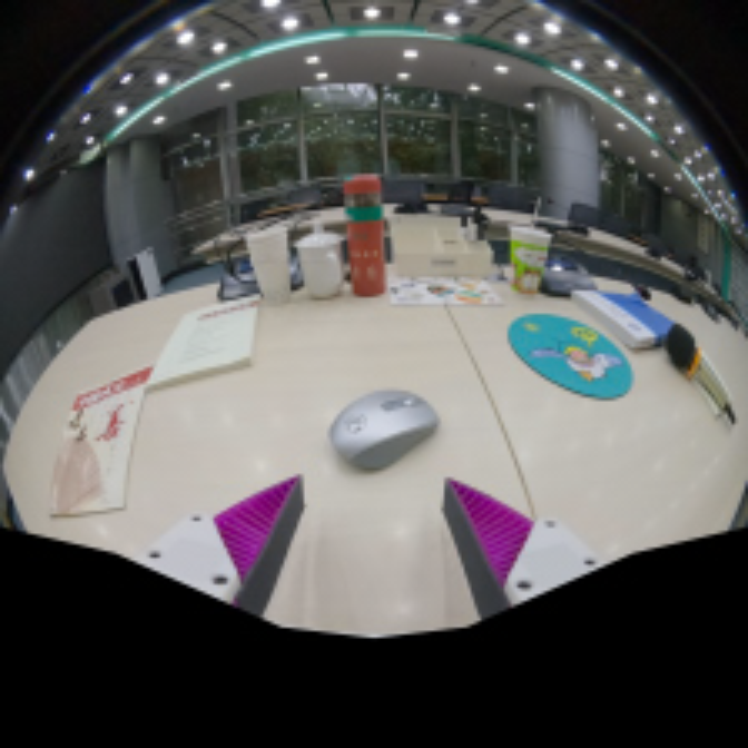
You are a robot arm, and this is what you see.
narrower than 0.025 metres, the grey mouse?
no
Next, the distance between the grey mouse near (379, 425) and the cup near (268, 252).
around 0.392 metres
